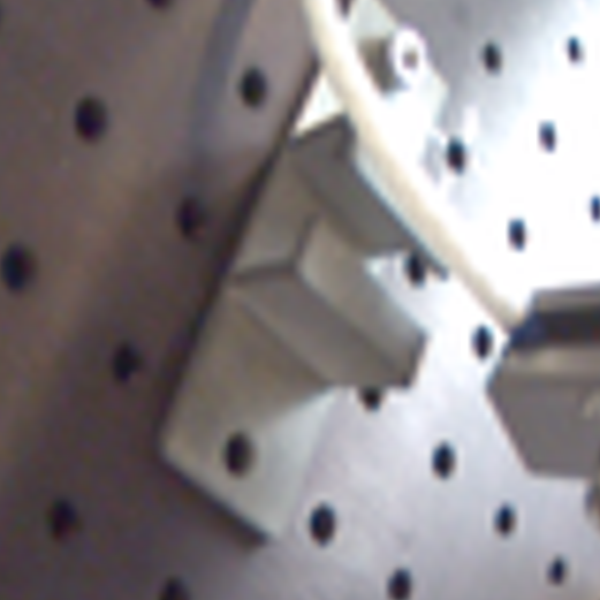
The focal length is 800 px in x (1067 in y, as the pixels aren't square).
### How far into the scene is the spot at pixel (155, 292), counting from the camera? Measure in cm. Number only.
14.7

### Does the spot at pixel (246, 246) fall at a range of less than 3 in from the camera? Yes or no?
No

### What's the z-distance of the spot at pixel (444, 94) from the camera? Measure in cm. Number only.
18.1

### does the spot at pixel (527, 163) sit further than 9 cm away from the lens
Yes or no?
Yes

